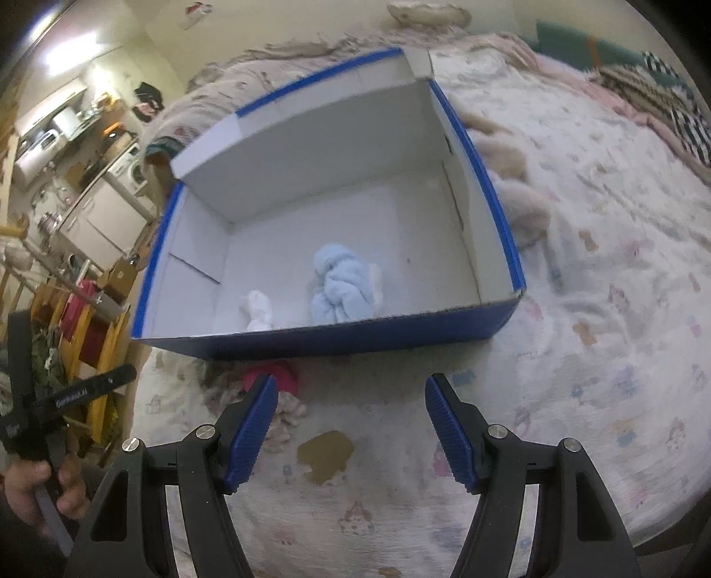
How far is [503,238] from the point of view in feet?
0.413

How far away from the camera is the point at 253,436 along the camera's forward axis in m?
0.084

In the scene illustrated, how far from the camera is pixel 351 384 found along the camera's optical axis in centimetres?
24.1

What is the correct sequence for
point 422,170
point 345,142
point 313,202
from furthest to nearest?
point 313,202 → point 422,170 → point 345,142

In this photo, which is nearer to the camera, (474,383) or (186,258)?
(474,383)

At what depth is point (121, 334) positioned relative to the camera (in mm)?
1087

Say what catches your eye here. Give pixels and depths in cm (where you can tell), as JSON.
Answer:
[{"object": "white printed cover", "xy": [600, 311]}, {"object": "beige plush", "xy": [511, 178]}, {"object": "blue box", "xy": [355, 340]}, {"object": "light blue fluffy cloth", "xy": [340, 289], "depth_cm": 21.2}]

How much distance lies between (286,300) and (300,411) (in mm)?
126

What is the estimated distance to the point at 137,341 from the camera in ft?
0.721

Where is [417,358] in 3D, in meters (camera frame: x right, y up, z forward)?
(0.055, -0.043, 0.233)

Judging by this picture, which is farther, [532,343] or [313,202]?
[313,202]

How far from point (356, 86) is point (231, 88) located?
607 mm

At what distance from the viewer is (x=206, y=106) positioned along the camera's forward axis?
1.652 feet

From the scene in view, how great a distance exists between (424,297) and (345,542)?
0.762ft

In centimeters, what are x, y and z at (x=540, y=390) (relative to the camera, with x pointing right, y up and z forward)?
(15.1, -6.6, 17.7)

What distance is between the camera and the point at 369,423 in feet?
0.715

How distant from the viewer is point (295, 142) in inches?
10.45

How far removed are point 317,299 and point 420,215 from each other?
0.488 ft
